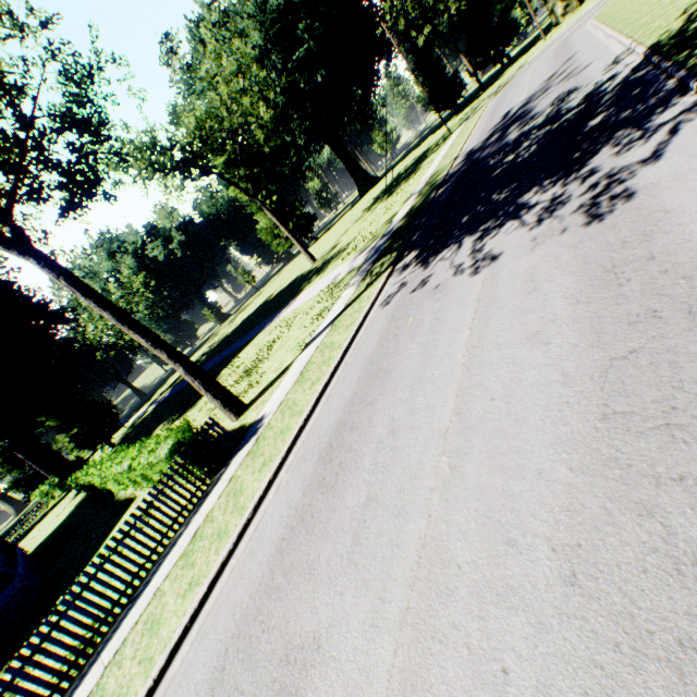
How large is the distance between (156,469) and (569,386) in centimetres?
1260

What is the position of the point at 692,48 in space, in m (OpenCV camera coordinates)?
(8.93, -7.80, 9.05)

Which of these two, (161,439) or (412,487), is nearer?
(412,487)

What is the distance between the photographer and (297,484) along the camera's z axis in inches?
273

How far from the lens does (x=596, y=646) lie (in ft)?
8.20

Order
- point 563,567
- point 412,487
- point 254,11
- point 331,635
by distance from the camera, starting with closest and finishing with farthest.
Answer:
point 563,567, point 331,635, point 412,487, point 254,11

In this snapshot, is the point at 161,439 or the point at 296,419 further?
the point at 161,439

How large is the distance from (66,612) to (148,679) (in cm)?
354

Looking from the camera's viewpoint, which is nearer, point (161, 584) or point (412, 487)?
point (412, 487)

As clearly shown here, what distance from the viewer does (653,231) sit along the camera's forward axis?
519cm

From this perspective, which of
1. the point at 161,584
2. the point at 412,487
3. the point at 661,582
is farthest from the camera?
the point at 161,584

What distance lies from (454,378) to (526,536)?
2883 millimetres

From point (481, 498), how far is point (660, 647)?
5.80 feet

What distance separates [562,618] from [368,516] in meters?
2.64

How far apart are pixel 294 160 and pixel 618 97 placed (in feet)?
188

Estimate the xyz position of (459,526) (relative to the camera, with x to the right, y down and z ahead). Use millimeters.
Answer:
(1237, 1992, 3898)

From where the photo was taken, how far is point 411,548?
4117 mm

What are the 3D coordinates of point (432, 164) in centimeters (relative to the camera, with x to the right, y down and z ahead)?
(687, -1494, 2838)

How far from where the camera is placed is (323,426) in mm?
7996

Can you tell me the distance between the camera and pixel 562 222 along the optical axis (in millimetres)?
7293

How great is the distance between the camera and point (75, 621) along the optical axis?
24.8 ft

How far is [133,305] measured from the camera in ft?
205

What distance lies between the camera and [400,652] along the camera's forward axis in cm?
337
